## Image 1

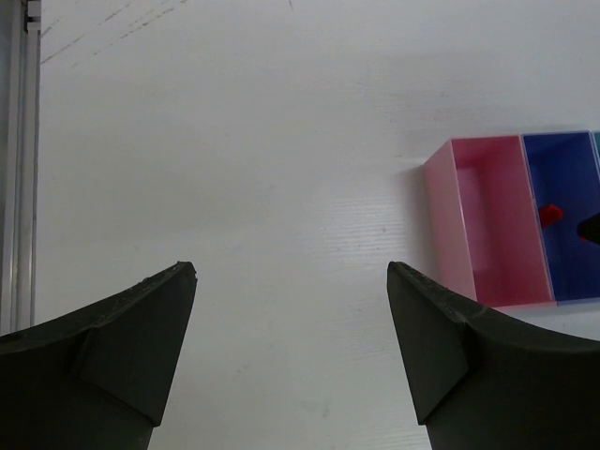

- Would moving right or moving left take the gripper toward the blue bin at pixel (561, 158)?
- right
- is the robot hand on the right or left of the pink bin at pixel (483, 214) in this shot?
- left
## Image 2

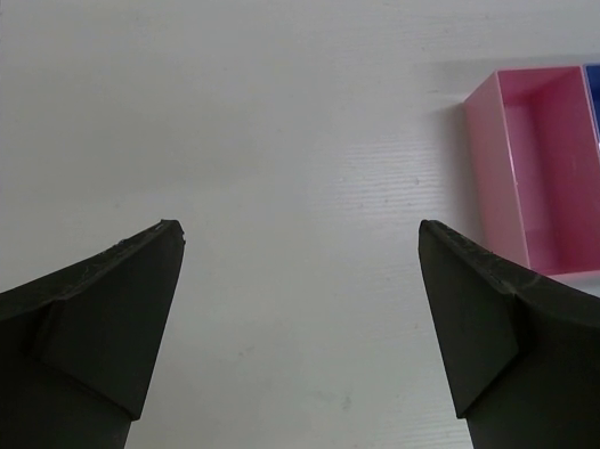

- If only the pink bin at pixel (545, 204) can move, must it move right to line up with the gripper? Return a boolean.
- false
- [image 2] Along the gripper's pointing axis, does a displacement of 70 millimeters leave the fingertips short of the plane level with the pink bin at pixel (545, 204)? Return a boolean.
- true
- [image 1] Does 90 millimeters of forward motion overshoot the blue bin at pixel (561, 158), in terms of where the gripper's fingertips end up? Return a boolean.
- false
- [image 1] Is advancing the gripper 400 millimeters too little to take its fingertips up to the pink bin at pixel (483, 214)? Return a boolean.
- false
